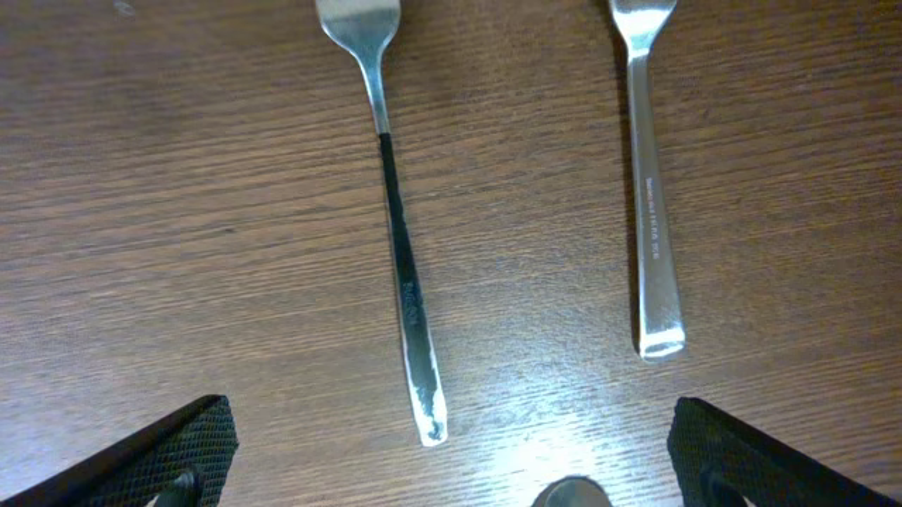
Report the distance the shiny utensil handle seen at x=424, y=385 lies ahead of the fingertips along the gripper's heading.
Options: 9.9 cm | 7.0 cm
7.0 cm
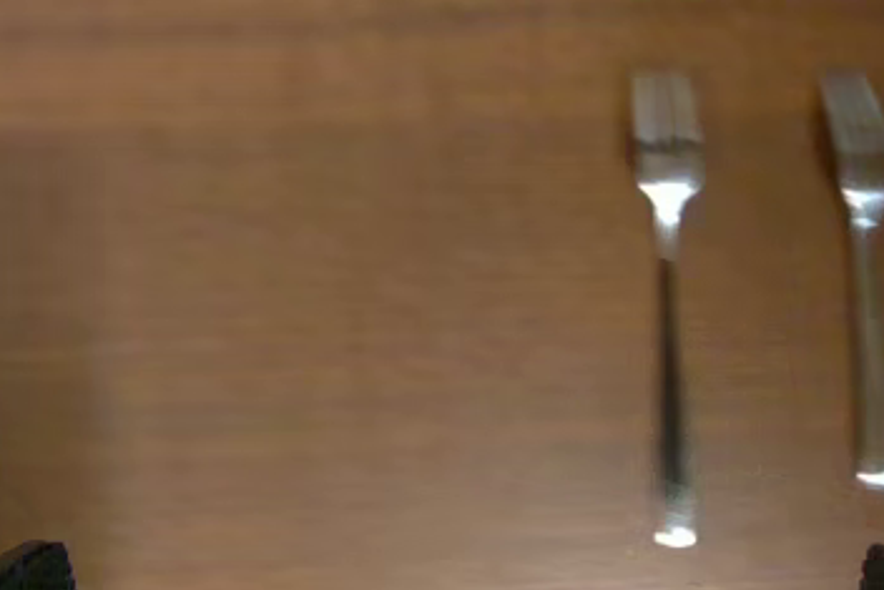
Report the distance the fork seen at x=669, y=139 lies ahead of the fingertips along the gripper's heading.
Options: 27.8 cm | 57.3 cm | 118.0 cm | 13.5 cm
27.8 cm
